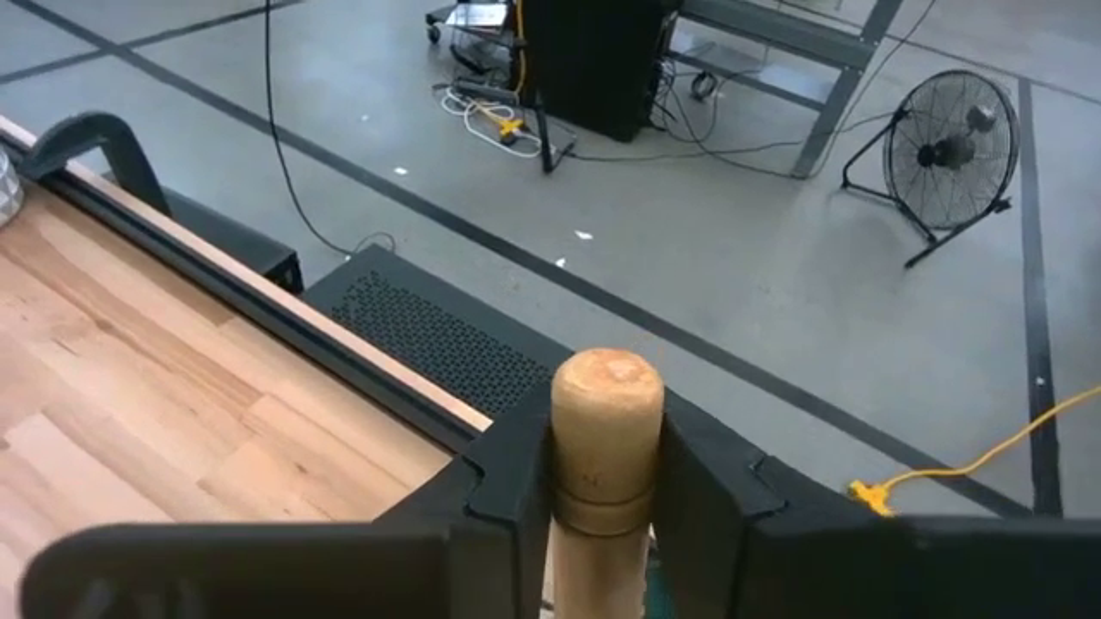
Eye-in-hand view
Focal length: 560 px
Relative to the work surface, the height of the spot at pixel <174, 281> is 0.0 cm.
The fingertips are 26.8 cm off the work surface.
